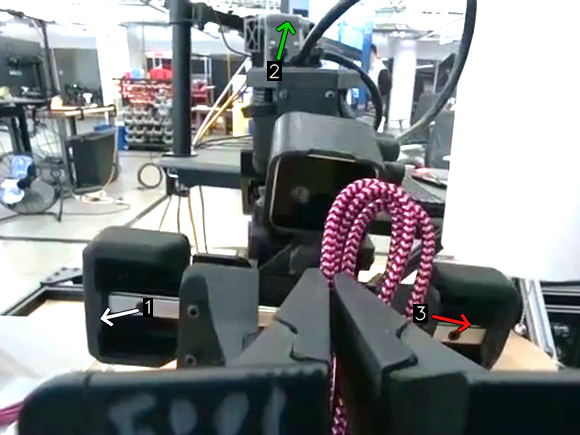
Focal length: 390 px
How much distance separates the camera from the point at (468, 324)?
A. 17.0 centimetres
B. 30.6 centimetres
A
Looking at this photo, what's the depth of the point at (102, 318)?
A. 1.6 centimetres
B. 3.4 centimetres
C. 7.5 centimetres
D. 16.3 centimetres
D
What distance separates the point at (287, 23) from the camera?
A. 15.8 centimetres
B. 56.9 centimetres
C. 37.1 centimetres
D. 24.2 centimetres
C
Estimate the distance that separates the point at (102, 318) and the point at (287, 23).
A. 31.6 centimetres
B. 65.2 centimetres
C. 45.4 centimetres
A
